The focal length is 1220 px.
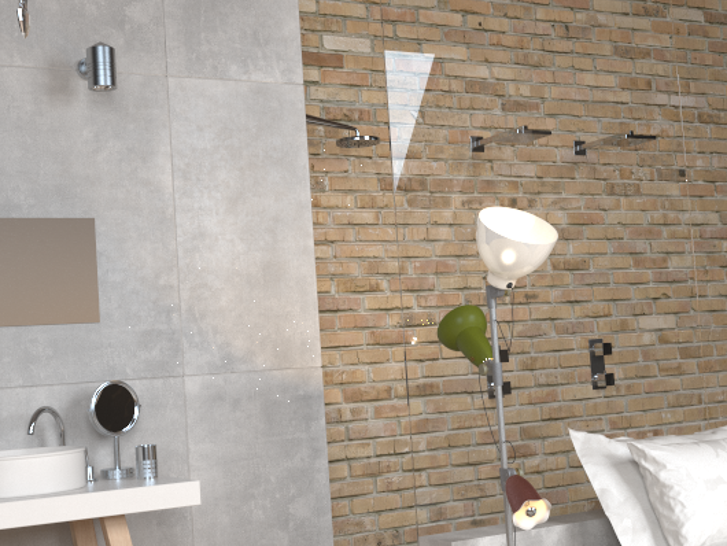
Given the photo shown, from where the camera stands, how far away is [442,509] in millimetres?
4255

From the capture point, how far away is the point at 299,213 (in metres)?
4.81

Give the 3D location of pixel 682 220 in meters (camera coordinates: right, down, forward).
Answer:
(1.30, -0.22, 4.95)

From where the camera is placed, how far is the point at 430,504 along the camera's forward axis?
423cm

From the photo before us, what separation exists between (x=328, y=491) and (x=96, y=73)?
181 centimetres

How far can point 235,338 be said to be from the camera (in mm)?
4620

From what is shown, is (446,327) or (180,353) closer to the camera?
(446,327)

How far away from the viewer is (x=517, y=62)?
15.1ft

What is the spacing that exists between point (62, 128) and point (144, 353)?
34.0 inches

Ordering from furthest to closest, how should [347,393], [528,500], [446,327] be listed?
[347,393], [446,327], [528,500]

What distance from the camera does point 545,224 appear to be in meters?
3.96

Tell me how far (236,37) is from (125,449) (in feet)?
5.37

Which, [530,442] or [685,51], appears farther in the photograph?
[685,51]

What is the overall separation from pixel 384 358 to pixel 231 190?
1.19 metres

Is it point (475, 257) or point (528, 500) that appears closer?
point (528, 500)

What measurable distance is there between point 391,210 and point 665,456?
1901 millimetres

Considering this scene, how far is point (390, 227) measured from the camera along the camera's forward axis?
5.51 metres

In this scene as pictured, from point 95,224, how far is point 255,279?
2.15 feet

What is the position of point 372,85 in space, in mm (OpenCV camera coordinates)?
(41, -852, 5533)

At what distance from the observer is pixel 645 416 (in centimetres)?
475

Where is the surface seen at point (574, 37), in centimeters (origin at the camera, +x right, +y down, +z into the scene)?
(83, -92, 477)

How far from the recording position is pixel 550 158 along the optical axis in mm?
4648

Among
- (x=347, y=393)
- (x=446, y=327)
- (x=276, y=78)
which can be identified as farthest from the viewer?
(x=347, y=393)
